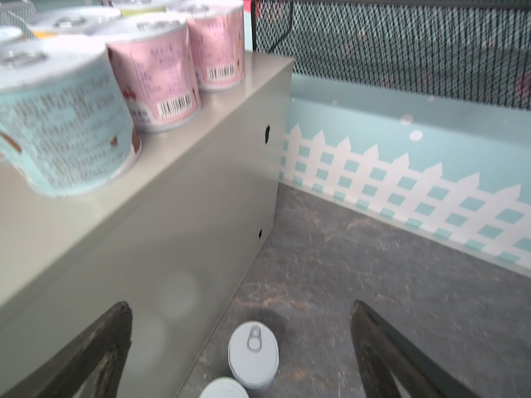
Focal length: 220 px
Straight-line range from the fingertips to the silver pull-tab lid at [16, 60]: 17 centimeters.
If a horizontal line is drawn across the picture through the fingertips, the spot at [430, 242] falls above it.
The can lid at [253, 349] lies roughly 29 centimeters from the fingertips.
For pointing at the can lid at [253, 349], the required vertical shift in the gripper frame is down.
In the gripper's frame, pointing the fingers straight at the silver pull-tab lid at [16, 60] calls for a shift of 12 centimeters to the left and 9 centimeters up.
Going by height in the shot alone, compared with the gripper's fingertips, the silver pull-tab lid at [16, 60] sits higher.
